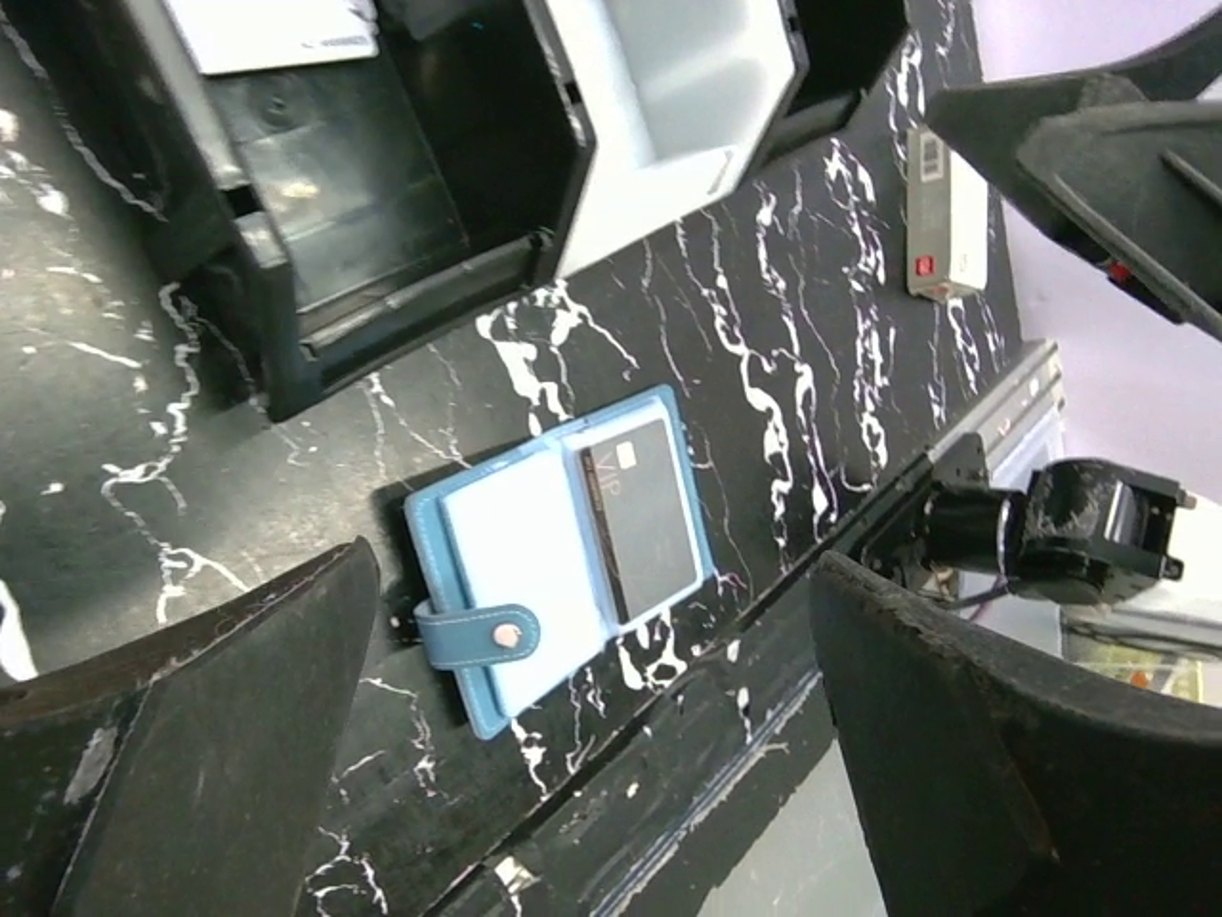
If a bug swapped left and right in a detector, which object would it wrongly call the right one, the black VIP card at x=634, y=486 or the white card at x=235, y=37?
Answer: The white card
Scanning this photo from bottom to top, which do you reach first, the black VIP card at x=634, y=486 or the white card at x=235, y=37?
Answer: The black VIP card
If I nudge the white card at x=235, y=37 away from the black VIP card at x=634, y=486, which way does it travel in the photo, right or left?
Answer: Left
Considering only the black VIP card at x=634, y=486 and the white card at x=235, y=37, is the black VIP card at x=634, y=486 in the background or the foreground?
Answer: The background
